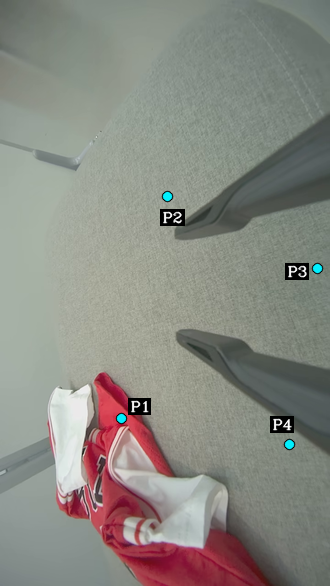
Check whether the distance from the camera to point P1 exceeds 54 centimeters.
no

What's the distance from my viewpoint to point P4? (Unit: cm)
15

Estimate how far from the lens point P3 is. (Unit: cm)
13

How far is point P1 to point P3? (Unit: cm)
23

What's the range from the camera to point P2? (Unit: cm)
20

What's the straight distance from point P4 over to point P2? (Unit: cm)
21

